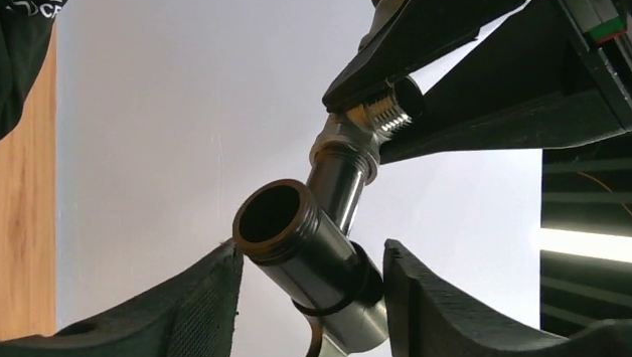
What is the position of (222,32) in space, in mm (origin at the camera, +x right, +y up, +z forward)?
(-154, 242, 732)

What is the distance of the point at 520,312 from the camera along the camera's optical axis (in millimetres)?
909

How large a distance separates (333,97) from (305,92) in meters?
0.63

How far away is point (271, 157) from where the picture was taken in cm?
75.3

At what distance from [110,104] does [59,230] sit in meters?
0.20

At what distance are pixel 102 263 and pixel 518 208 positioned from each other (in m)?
0.81

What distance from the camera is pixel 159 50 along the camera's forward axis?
70.0cm

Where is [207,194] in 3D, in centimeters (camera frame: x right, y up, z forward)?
(-17.7, -2.7, 71.9)

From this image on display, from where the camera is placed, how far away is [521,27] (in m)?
0.15

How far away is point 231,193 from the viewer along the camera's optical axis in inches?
28.79

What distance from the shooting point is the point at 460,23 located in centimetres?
11.4

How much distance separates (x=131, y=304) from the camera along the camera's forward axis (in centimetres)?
9.0

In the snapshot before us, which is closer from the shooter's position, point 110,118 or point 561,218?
point 110,118

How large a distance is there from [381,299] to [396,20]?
86 millimetres

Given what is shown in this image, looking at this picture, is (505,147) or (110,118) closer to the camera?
(505,147)

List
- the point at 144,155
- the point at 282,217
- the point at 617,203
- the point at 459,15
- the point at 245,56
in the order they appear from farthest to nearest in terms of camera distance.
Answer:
1. the point at 617,203
2. the point at 245,56
3. the point at 144,155
4. the point at 282,217
5. the point at 459,15

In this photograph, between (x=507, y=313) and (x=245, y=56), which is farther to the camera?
(x=507, y=313)

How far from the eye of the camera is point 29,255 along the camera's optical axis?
20.78 inches

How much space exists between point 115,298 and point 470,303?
2.279 feet

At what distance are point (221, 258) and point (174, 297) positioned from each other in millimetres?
31

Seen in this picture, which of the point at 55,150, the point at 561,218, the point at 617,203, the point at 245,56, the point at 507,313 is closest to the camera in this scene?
the point at 55,150

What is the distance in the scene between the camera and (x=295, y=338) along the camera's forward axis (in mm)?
759

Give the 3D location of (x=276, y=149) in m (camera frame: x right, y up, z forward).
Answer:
(-0.068, 0.050, 0.756)
